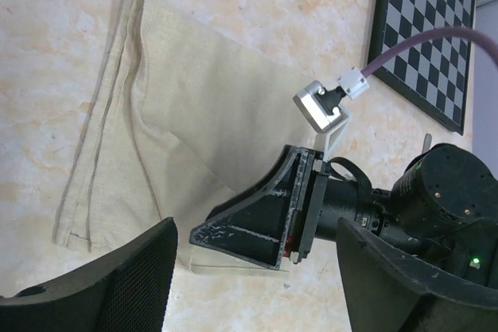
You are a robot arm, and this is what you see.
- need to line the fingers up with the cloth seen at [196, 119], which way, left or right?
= left
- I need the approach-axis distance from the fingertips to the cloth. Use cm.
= 19.7
